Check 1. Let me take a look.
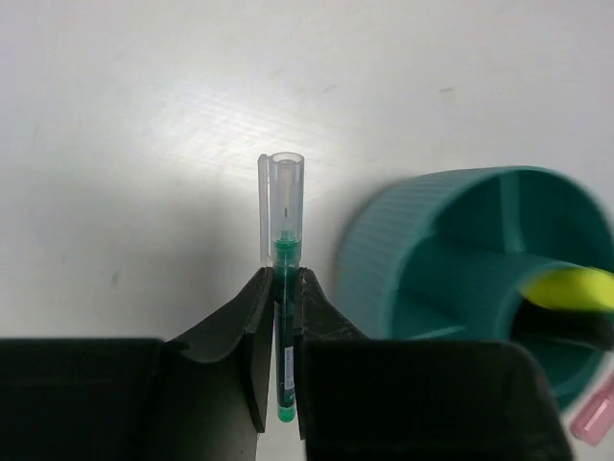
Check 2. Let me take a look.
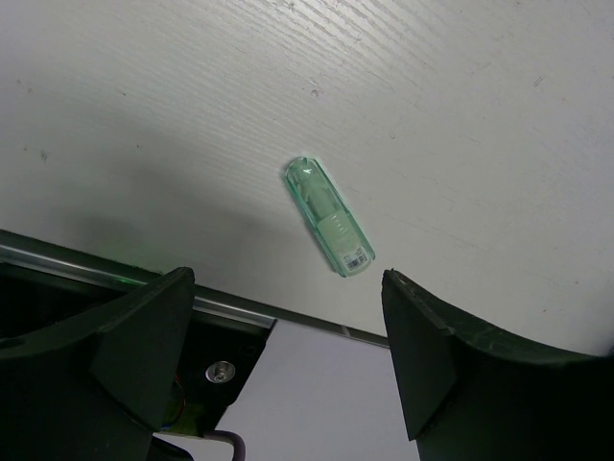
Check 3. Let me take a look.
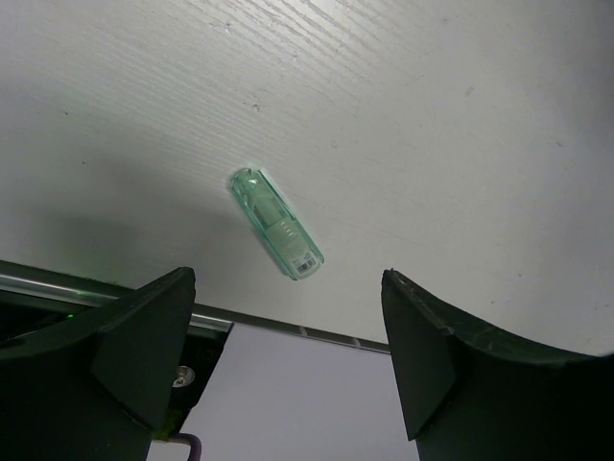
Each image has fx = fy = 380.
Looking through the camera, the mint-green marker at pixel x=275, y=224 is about 23.6 cm away.
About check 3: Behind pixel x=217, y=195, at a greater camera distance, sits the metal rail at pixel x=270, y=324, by 5.4 cm.
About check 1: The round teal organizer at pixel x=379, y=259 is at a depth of 18.8 cm.
